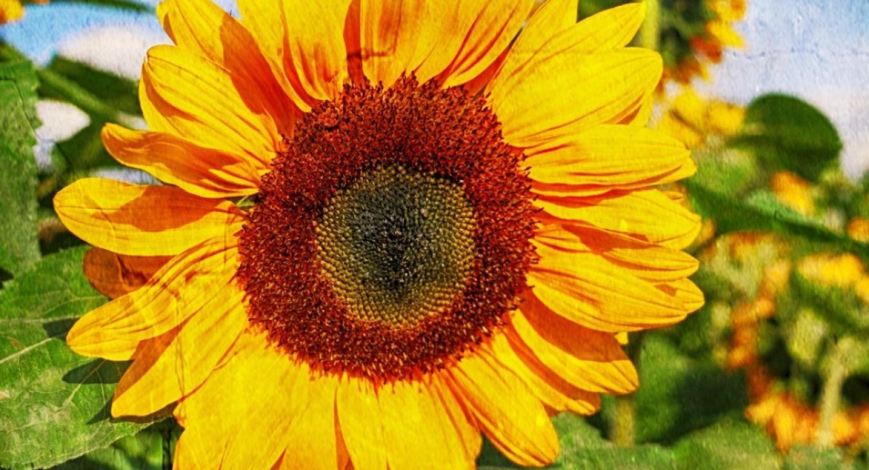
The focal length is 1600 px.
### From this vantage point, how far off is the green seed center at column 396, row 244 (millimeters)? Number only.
569

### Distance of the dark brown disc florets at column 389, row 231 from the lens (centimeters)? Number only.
56.7

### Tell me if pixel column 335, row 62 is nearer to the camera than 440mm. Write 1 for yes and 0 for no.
0

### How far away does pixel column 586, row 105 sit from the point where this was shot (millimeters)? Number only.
566

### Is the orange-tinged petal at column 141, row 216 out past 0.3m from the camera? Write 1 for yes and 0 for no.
1

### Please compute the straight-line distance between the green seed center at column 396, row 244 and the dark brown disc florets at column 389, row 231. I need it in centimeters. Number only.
0.5

